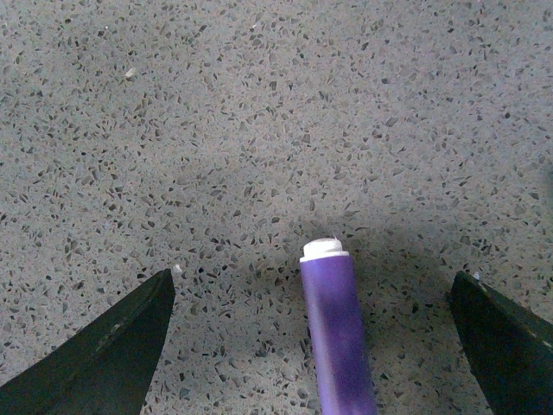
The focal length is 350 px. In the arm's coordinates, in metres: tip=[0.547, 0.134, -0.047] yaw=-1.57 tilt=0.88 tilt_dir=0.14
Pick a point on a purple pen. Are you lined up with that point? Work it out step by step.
Purple pen: pixel (344, 380)
Spot straight below the gripper: (306, 285)
Error right in the picture ~ 0.010 m
Error up in the picture ~ -0.026 m
Picture right, in the arm's axes = (cos(yaw), sin(yaw)) = (cos(-1.57), sin(-1.57)) = (0.001, -1.000)
Picture up, in the arm's axes = (-sin(yaw), cos(yaw)) = (1.000, 0.001)
Move = error right * picture right + error up * picture up = 0.010 * (0.001, -1.000) + (-0.026) * (1.000, 0.001) = (-0.026, -0.010) m
Goal = tip + move = (0.547, 0.134) + (-0.026, -0.010) = (0.521, 0.124) m
Distance to move = sqrt((-0.026)**2 + (-0.010)**2) = 0.028 m
Lined up (within 0.02 m)? 0.028 >= 0.02, so no
